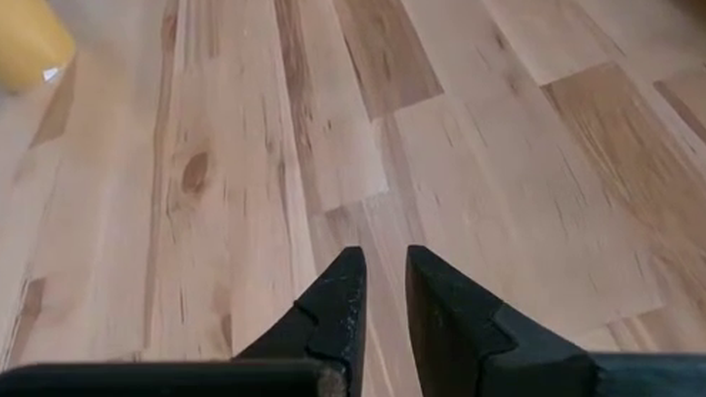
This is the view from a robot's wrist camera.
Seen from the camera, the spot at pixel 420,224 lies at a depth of 214 mm.
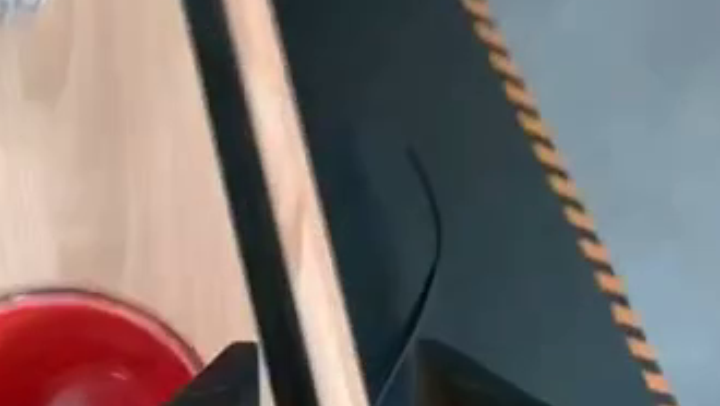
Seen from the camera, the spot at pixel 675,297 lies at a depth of 1335 mm.
